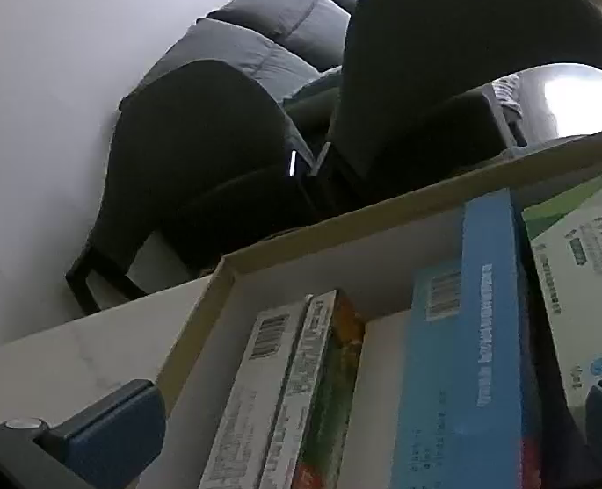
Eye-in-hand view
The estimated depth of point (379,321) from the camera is 13.0 inches.
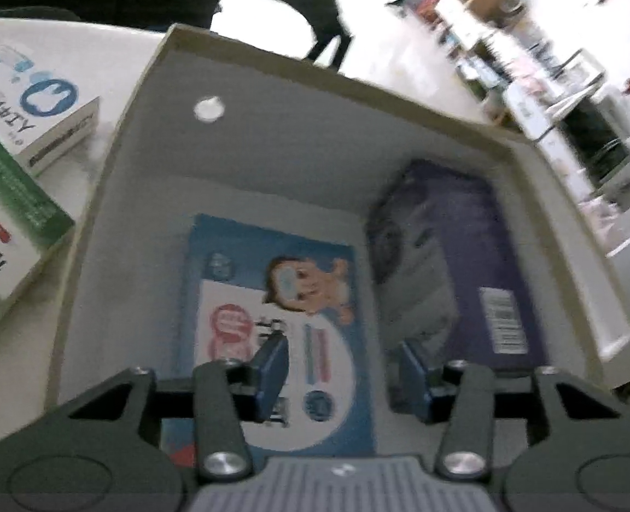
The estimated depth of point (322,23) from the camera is 29.7 inches.
